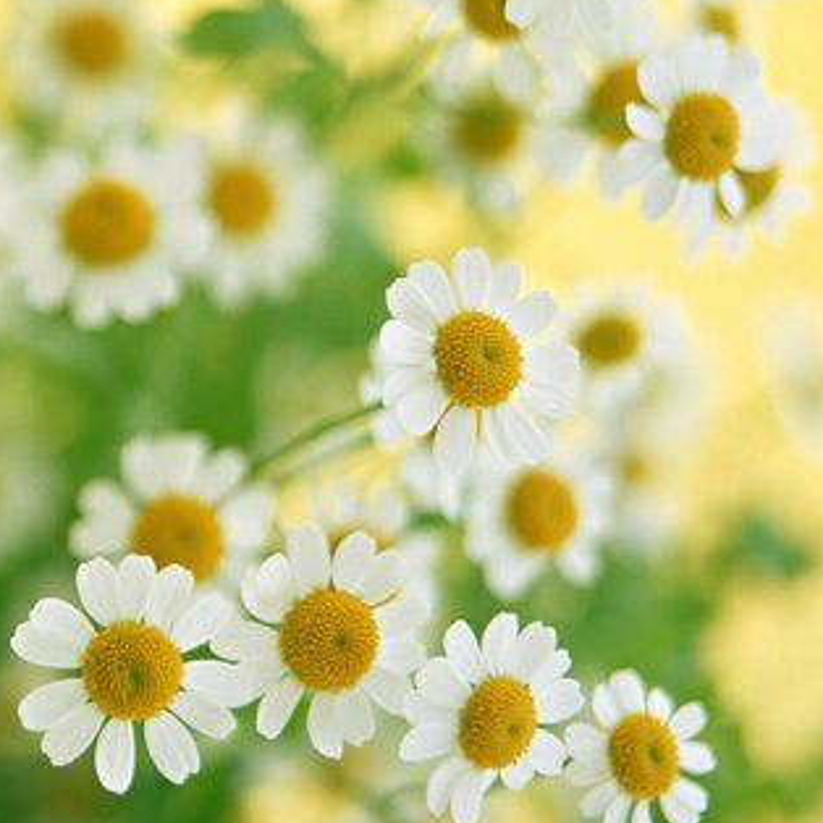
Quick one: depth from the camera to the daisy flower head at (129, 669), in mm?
256 millimetres.

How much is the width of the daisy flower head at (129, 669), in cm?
1.9 centimetres.

